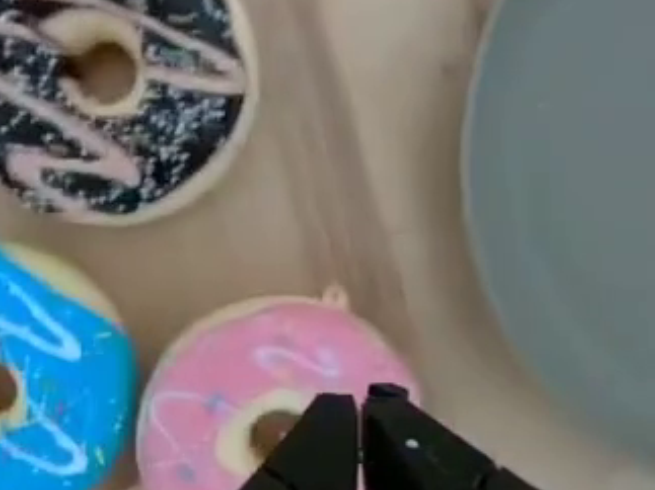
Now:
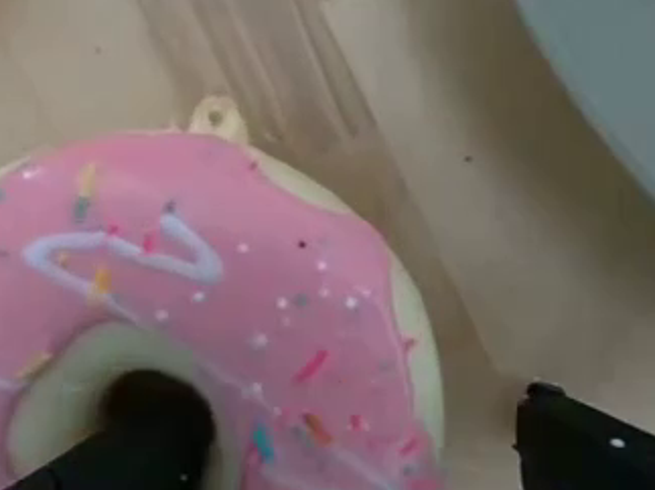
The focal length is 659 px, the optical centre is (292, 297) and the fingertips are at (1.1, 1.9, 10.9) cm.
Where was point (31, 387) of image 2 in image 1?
[239, 411]
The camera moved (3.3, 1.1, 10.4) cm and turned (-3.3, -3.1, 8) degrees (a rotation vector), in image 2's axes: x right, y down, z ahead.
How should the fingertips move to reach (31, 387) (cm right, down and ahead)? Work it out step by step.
In image 1: (239, 411)
Lens distortion: small
With the camera's turn undone = (239, 411) rotated by (3.3, 3.1, -8) degrees = (289, 376)
Shift in x = 289 - 31 = 258 px
Pixels from centre = 289 - 292 = -3 px
Depth = (focal length × move right - pixels from centre × move ahead) / shift = (659 × 3.3 - (-3) × 10.4) / 258 = (2174.7 - (-31.2)) / 258 = 2205.9 / 258 = 8.6 cm
Right of the camera = (x - centre x) × depth / focal length = (31 - 292) × 8.6 / 659 = -3.4 cm
Down from the camera = (y - centre y) × depth / focal length = (387 - 297) × 8.6 / 659 = 1.2 cm
Offset = (right, down, depth) - fingertips = (-3.4, 1.2, 8.6) - (1.1, 1.9, 10.9) = (-4.5, -0.7, -2.3) cm
Between the fingers? maybe
